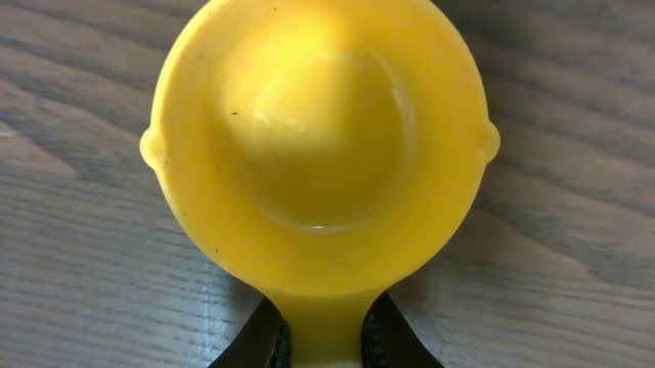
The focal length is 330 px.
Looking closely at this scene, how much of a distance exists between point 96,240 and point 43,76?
52 millimetres

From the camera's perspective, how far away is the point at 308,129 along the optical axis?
8.6 cm

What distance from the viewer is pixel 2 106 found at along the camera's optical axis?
100 millimetres

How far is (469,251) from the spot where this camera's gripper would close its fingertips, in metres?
0.046

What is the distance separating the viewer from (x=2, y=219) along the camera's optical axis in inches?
3.99

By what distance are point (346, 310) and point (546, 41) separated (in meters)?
0.095

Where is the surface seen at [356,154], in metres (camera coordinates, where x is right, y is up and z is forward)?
(0.007, 0.008, 0.088)

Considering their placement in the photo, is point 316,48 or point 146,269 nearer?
point 316,48

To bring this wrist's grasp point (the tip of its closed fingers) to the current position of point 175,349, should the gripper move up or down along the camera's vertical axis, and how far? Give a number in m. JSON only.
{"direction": "down", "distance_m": 0.018}

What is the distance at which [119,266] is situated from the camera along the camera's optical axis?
10.2 cm

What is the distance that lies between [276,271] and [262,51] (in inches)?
2.03

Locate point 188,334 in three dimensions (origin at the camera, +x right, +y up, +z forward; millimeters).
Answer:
(-44, -47, 103)

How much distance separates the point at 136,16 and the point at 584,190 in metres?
0.143

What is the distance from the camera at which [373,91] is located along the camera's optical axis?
84mm

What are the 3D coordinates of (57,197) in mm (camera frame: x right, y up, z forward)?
(-84, -4, 101)

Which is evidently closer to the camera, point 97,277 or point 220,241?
point 220,241

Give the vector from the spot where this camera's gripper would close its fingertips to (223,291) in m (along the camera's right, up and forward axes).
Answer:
(-0.032, 0.001, 0.007)

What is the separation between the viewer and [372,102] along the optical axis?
0.279ft

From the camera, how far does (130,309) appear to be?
0.102 meters

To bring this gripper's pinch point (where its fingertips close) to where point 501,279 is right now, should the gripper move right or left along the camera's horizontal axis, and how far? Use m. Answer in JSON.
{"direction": "right", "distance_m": 0.053}

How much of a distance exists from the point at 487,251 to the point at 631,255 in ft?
0.143

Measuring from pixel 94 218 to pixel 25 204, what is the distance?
2.2 centimetres

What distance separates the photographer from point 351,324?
0.243 feet

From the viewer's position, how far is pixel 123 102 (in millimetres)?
99

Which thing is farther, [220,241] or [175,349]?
[175,349]
